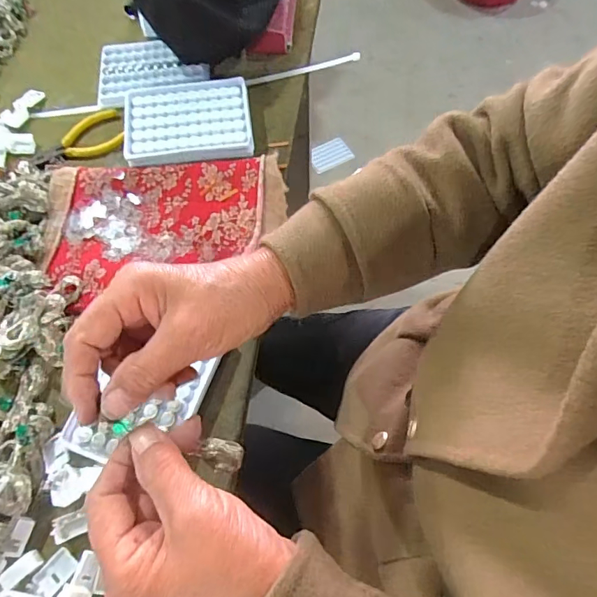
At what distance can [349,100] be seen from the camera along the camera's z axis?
146.4 cm

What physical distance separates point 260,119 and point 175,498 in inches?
15.94

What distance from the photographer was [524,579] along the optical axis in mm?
196

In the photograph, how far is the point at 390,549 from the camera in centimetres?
36.4

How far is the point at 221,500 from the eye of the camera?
0.699 feet

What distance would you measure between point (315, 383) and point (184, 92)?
0.396m

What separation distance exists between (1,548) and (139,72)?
0.481 meters

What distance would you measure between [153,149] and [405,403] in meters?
0.342

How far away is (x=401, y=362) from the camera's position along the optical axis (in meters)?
0.423

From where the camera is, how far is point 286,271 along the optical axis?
0.863 feet

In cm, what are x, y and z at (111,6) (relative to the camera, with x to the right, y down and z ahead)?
(-24.5, -38.2, 58.7)

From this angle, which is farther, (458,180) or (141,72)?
(141,72)

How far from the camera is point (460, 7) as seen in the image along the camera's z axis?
1.633 metres

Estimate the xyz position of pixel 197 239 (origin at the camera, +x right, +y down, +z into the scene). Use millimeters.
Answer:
(-96, -56, 428)

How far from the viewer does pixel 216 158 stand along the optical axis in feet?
1.515

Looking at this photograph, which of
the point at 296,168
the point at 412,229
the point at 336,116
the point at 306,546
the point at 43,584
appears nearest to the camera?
the point at 306,546

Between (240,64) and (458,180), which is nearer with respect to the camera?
(458,180)

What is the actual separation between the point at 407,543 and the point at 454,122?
1.024ft

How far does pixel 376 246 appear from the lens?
0.279 meters

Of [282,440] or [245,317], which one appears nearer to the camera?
[245,317]

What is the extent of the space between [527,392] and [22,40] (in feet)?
2.221

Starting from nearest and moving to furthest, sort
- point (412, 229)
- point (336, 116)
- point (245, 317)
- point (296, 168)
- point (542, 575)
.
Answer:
point (542, 575) → point (245, 317) → point (412, 229) → point (296, 168) → point (336, 116)

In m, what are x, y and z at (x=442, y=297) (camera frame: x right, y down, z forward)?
(0.141, -0.001, 0.444)
